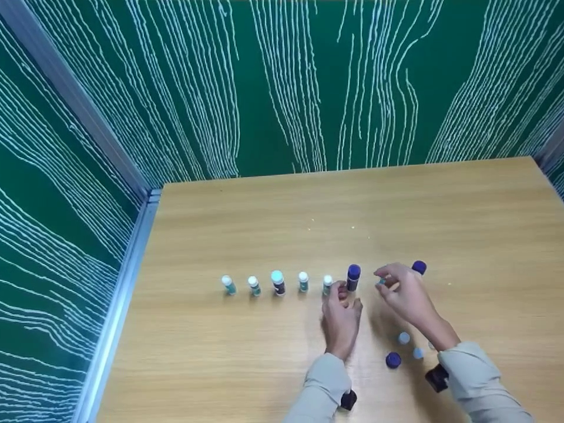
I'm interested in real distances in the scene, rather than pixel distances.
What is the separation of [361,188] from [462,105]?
314 millimetres

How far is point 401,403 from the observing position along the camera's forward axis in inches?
22.97

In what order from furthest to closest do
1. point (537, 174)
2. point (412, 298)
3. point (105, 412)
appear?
point (537, 174)
point (105, 412)
point (412, 298)

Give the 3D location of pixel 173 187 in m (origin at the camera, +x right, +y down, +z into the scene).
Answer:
(-0.346, -0.079, 0.985)

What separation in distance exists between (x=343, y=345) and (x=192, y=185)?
2.159 feet

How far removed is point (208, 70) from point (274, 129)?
0.22 meters

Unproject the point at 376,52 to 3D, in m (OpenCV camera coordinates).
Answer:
(0.197, -0.333, 0.656)

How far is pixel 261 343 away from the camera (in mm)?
672

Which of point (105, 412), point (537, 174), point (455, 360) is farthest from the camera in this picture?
point (537, 174)

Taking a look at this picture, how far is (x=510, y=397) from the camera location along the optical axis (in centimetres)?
41.2

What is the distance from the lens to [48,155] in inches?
25.77

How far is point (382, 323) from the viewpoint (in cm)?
66.7

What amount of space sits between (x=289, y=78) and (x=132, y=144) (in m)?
0.48

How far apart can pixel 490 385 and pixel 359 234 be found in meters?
0.43

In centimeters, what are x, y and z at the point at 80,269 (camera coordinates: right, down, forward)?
(-47.2, 13.6, 71.6)

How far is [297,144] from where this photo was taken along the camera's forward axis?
2.841 feet

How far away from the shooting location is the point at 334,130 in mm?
828

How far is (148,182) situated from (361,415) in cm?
85.1

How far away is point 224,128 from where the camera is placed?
816mm

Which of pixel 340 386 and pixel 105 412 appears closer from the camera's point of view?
pixel 340 386

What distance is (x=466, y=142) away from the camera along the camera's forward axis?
2.860ft

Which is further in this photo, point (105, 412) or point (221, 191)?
point (221, 191)
